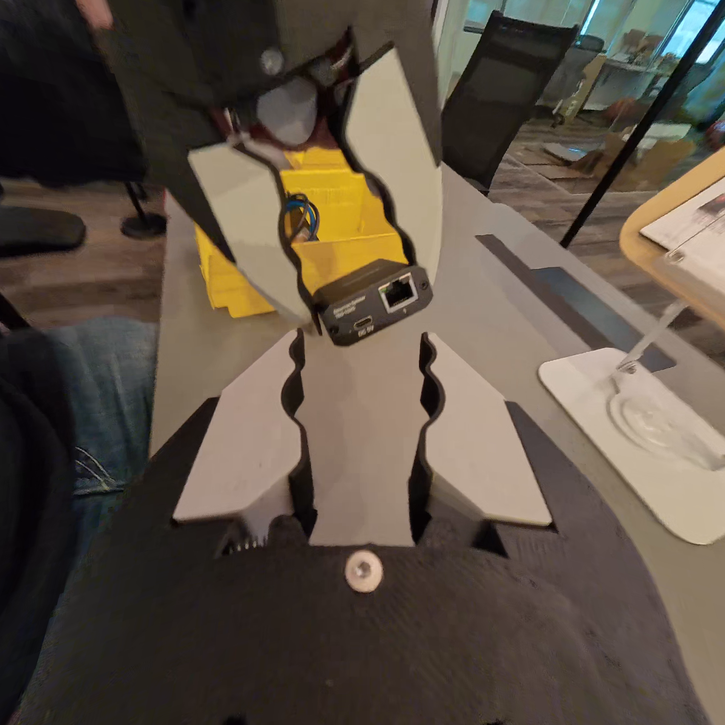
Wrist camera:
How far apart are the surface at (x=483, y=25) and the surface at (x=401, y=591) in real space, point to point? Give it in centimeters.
625.5
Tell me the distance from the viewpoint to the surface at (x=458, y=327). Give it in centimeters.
44.9
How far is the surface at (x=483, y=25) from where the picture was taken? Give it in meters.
4.054
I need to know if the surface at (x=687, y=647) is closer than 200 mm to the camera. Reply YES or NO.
NO
